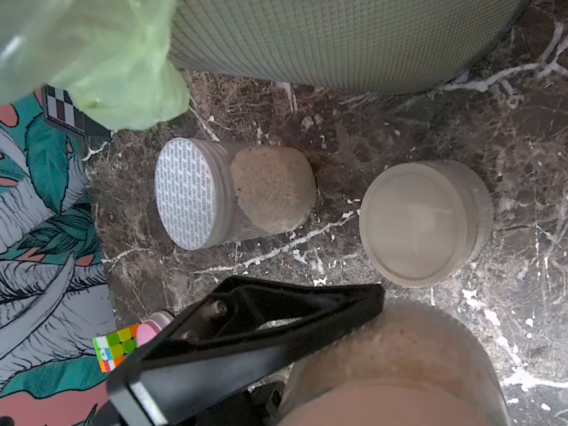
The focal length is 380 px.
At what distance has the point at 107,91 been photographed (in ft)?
0.54

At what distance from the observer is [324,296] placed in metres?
0.13

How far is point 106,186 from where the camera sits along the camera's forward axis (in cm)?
68.0

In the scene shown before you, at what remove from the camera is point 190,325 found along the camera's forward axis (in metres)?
0.14

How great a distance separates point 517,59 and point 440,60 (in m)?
0.07

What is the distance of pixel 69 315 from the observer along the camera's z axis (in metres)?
0.74

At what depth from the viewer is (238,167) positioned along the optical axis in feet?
1.07

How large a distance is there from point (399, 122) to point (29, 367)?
2.302 ft

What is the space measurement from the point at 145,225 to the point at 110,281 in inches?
6.64

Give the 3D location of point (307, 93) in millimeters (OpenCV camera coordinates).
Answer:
(27, -106, 387)

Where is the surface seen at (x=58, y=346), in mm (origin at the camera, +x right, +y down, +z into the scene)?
(-379, 220, 725)

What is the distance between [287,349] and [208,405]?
0.03 meters

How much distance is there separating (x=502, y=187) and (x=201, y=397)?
9.92 inches

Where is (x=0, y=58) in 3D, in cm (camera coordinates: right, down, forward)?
(-5.8, -2.9, 9.8)

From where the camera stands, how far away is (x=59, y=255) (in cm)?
74.0

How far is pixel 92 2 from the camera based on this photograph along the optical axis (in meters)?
0.10

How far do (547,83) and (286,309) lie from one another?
236 mm

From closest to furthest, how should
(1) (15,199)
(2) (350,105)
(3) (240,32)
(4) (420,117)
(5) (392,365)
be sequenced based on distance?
(5) (392,365) < (3) (240,32) < (4) (420,117) < (2) (350,105) < (1) (15,199)

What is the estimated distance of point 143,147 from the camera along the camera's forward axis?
0.59 m

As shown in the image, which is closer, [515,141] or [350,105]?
[515,141]

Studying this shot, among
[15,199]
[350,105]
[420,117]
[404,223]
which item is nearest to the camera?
[404,223]

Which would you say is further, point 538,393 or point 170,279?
point 170,279
